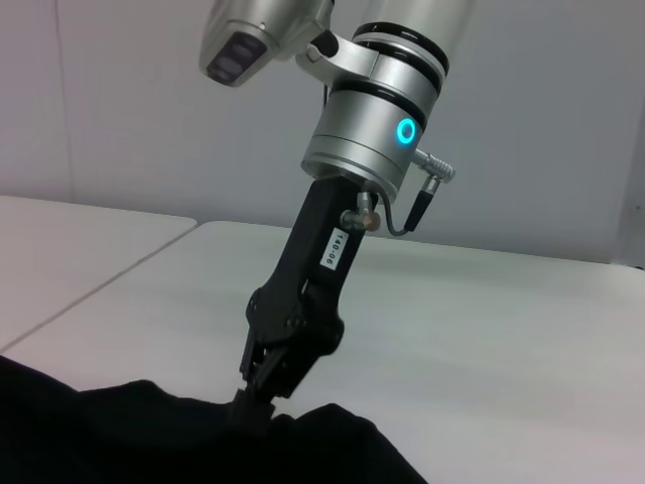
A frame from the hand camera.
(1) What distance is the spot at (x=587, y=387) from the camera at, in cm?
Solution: approx. 47.3 centimetres
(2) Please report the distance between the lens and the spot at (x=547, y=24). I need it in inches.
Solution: approx. 27.5 inches
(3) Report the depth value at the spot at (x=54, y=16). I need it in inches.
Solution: approx. 32.5 inches
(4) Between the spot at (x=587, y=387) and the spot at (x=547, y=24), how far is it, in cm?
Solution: approx. 42.7 centimetres
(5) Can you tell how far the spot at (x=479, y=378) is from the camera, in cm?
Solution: approx. 48.0 centimetres
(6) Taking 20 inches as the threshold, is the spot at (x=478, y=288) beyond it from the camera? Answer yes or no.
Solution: yes
